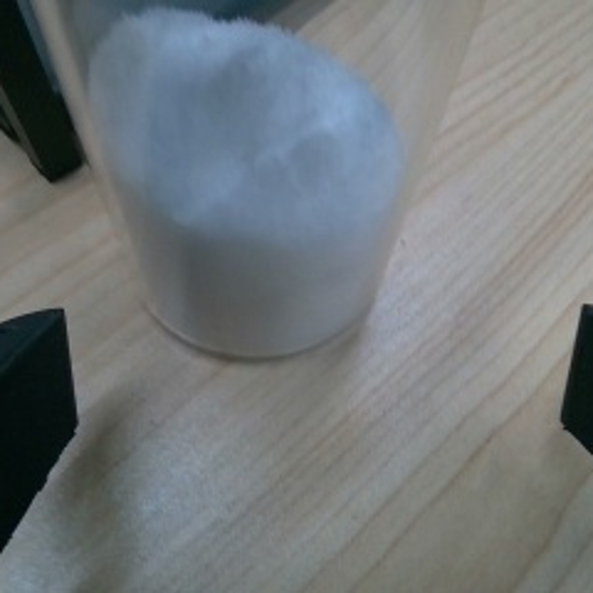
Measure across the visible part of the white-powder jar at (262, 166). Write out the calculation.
Physical span ≈ 5.3 cm
Endpoints: (124, 214), (391, 123)
Span in pixels = √((391 - 124)² + (214 - 123)²) = 282 px
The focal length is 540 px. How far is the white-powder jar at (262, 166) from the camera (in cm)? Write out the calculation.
Depth = focal length × physical span / span in pixels = 540 × 5.3 / 282 = 10.1 cm
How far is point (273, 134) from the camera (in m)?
0.084
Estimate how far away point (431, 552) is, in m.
0.118
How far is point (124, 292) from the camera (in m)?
0.153
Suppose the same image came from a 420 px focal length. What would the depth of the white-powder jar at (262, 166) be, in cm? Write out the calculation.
Depth = focal length × physical span / span in pixels = 420 × 5.3 / 282 = 7.9 cm
